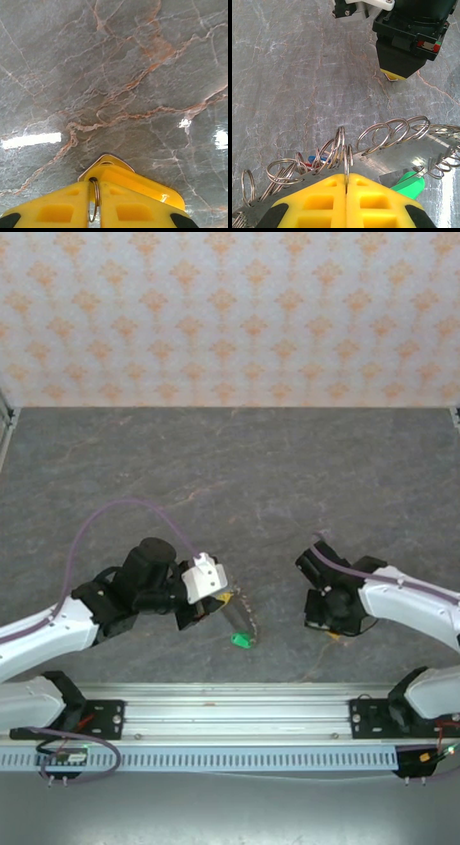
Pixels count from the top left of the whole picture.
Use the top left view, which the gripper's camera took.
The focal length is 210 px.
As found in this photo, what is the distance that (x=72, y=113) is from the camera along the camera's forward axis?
87mm

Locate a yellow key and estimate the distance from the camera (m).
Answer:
[140, 180], 0.095 m

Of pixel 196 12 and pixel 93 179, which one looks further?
pixel 93 179

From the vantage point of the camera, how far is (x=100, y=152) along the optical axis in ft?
0.306

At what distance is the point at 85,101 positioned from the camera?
0.085 meters

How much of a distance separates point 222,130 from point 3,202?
110 mm

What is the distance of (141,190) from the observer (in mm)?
95

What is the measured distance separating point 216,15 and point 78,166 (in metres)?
0.081

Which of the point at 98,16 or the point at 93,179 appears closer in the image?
the point at 98,16

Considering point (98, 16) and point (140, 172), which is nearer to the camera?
point (98, 16)

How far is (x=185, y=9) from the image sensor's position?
2.88 inches

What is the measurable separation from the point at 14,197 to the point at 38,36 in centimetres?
8.1

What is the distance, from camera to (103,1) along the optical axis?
72mm

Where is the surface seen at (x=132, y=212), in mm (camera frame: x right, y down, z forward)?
(6, 34, 74)

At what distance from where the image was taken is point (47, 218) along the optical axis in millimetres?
69

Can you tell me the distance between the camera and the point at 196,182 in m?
0.098

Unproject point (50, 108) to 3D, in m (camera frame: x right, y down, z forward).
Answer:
(-0.027, -0.002, 0.086)

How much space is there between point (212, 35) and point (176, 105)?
0.091 ft
